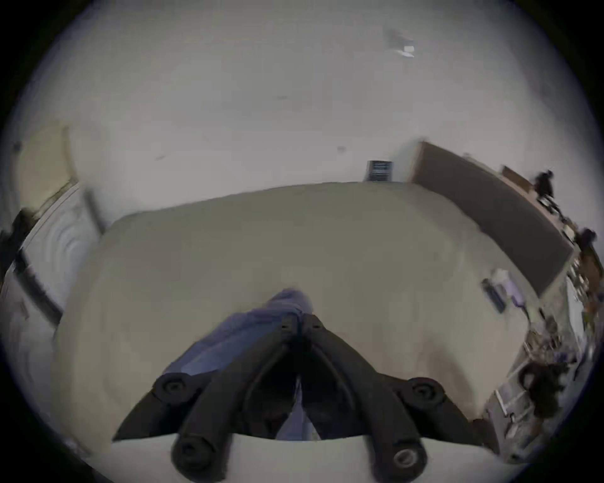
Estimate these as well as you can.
(1) Estimate the distance between the camera and the surface at x=331, y=264. Answer in cm. Number only.
Solution: 49.1
(2) Estimate the distance between the camera and the surface at x=360, y=110. Answer in cm. Number only.
Solution: 77.8
(3) Estimate the distance between the camera and the surface at x=302, y=229. Answer in cm. Number only.
Solution: 62.4
(4) Estimate the distance between the camera and the surface at x=205, y=163. Answer in cm. Number only.
Solution: 75.7
(5) Estimate the distance between the camera and the surface at x=153, y=189. Answer in cm. Number only.
Solution: 72.5
(6) Estimate the distance between the camera and the surface at x=336, y=205. Answer in cm. Number only.
Solution: 76.9
